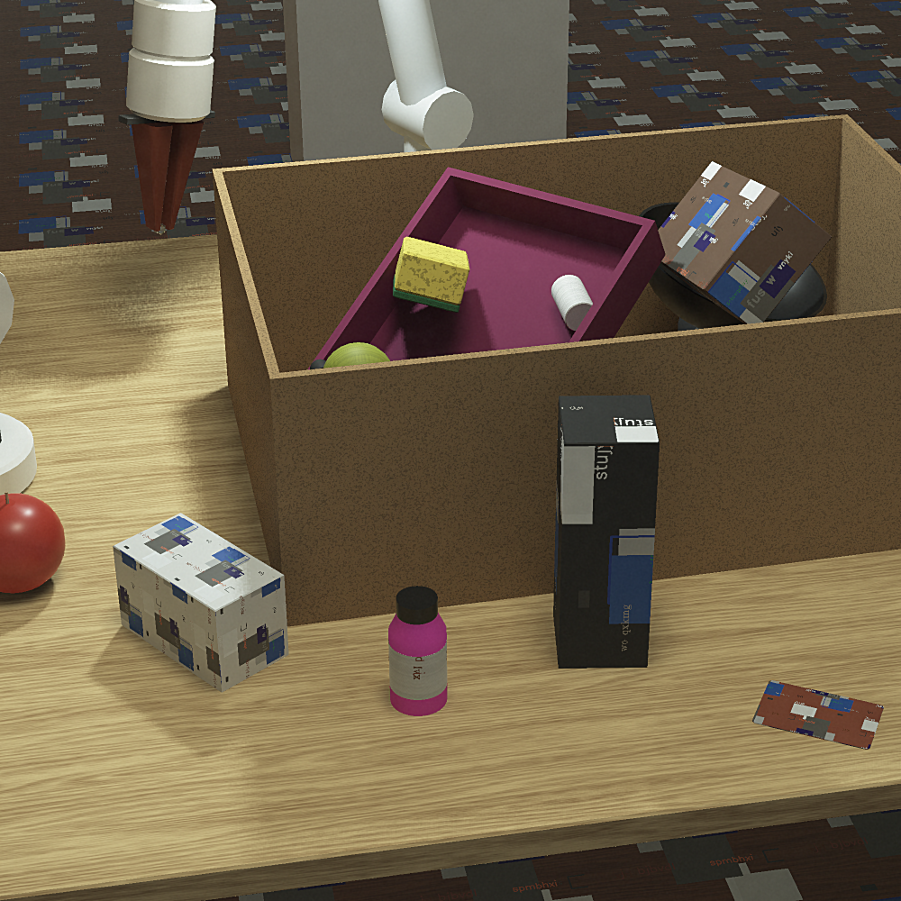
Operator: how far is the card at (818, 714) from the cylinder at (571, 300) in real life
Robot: 0.40 m
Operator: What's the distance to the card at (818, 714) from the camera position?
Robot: 1.45 m
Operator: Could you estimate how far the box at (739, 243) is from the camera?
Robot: 1.58 m
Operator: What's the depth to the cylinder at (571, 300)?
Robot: 1.64 m
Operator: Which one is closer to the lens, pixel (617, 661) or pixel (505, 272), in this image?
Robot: pixel (617, 661)
